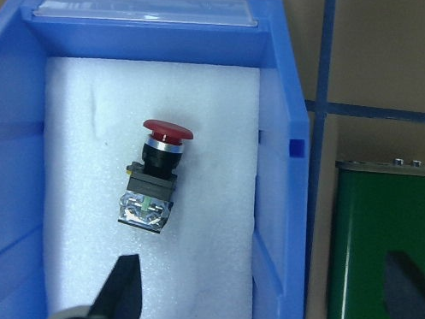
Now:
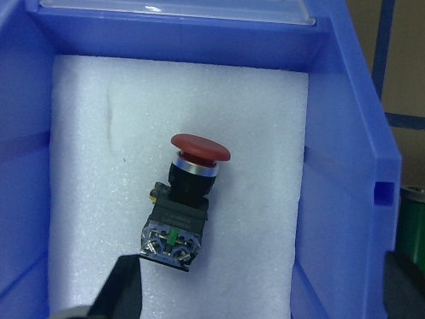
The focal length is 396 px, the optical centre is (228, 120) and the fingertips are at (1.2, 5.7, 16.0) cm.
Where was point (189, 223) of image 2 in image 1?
[159, 192]
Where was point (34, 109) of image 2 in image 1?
[30, 102]
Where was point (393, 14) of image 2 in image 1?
[334, 19]
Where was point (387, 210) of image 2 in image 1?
[300, 161]
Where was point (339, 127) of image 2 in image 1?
[276, 107]
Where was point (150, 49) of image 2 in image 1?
[126, 50]
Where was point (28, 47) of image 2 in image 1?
[24, 50]
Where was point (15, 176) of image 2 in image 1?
[14, 158]
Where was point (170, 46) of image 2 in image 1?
[142, 47]
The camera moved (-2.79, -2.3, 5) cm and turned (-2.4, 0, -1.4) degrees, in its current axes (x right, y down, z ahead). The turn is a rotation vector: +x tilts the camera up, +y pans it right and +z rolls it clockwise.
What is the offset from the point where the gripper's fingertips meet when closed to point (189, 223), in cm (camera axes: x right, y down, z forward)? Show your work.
Same point in image 1: (159, 192)
Lens distortion: small
With the camera's turn undone = (159, 192) rotated by (2.4, 0, 1.4) degrees = (158, 173)
Disparity in y = 173 - 223 = -50 px
Pixels from centre = 173 - 120 = 53 px
Depth = (focal length · move down - pixels from centre · move ahead) / disparity = (396 · (-2.3) - 53 · 5) / (-50) = (-910.8 - 265) / (-50) = -1175.8 / (-50) = 23.5 cm
Right of the camera = (x - centre x) · depth / focal length = (189 - 228) · 23.5 / 396 = -2.3 cm
Down from the camera = (y - centre y) · depth / focal length = (223 - 120) · 23.5 / 396 = 6.1 cm
Offset = (right, down, depth) - fingertips = (-2.3, 6.1, 23.5) - (1.2, 5.7, 16.0) = (-3.5, 0.4, 7.5) cm
Would closing now pinch that exact spot? no
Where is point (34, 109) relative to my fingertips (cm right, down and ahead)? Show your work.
Same point in image 1: (30, 102)
Lens distortion: small
With the camera's turn undone = (30, 102) rotated by (2.4, 0, 1.4) degrees = (30, 80)
Disparity in y = 80 - 109 = -29 px
Pixels from centre = 80 - 120 = -40 px
Depth = (focal length · move down - pixels from centre · move ahead) / disparity = (396 · (-2.3) - (-40) · 5) / (-29) = (-910.8 - (-200)) / (-29) = -710.8 / (-29) = 24.5 cm
Right of the camera = (x - centre x) · depth / focal length = (34 - 228) · 24.5 / 396 = -12.0 cm
Down from the camera = (y - centre y) · depth / focal length = (109 - 120) · 24.5 / 396 = -0.7 cm
Offset = (right, down, depth) - fingertips = (-12.0, -0.7, 24.5) - (1.2, 5.7, 16.0) = (-13.2, -6.4, 8.5) cm
Would closing now pinch that exact spot? no
